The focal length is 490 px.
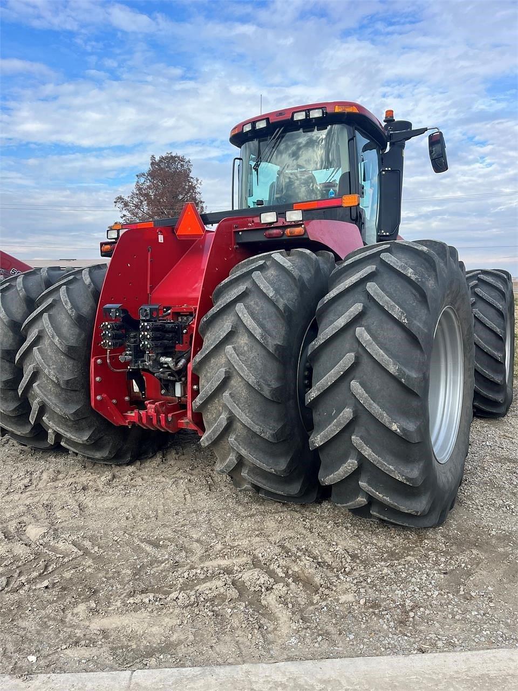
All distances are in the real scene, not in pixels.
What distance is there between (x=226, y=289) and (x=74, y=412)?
1.33 m

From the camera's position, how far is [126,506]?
2969 millimetres

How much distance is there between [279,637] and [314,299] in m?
1.61

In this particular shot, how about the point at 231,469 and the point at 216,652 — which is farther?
the point at 231,469

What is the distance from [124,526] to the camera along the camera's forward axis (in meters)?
2.74

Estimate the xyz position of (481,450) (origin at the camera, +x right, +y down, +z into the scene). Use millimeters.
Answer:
(1813, 855, 4020)

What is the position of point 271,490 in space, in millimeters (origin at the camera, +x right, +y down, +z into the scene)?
(67, 770, 2621)

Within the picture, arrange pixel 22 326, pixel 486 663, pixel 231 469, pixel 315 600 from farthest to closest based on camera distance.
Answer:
1. pixel 22 326
2. pixel 231 469
3. pixel 315 600
4. pixel 486 663

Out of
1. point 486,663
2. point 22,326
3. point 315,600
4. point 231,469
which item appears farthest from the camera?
point 22,326

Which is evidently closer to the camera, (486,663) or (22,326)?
(486,663)

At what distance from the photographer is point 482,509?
115 inches

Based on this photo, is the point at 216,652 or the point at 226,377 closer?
the point at 216,652

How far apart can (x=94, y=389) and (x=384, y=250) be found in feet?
6.23

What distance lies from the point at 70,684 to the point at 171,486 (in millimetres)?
1643

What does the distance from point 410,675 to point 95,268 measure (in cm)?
304

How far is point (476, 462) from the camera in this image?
374 cm

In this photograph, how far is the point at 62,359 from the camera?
3.08m

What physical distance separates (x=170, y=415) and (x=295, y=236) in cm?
129

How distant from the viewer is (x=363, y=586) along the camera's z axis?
2168mm

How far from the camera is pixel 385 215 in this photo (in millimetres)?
4934

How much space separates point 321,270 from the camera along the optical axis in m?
2.79

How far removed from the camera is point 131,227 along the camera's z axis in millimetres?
3693

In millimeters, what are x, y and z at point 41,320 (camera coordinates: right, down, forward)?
(-1376, -159, 3125)
